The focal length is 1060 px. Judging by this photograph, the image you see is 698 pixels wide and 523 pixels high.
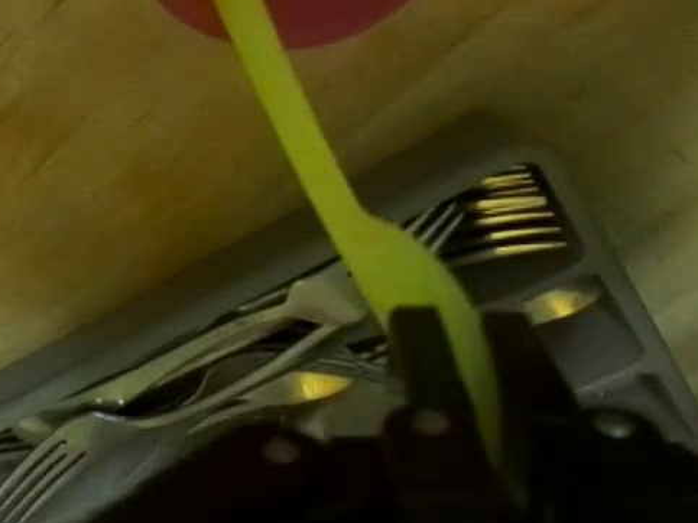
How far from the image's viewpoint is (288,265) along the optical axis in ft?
1.13

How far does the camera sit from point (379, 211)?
1.112 feet

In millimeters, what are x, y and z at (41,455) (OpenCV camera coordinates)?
(-120, 76, 404)

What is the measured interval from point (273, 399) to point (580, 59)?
6.78 inches

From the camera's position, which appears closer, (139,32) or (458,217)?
(139,32)

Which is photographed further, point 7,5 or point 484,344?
point 7,5

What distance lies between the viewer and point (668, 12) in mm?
353

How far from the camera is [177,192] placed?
37.2cm

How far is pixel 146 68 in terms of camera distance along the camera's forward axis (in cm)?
33.5

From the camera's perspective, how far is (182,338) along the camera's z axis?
36.5 cm

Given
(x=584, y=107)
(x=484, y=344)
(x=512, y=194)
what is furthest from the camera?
(x=584, y=107)

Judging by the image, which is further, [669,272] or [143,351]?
[669,272]

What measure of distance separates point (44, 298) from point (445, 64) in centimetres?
17.2

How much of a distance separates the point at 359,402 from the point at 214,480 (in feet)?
1.05

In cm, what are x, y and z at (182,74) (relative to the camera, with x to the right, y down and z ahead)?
(-5.4, -6.0, 33.9)

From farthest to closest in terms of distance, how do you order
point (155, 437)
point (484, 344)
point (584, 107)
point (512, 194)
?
point (155, 437), point (584, 107), point (512, 194), point (484, 344)

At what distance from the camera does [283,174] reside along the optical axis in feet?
1.22

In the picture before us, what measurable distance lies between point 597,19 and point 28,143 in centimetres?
19.1

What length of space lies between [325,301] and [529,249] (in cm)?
7.1

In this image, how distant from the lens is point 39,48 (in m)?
0.32

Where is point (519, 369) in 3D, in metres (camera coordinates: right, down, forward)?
(0.023, 0.015, 0.149)

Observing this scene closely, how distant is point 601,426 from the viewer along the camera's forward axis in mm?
130

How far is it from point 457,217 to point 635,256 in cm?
11.1
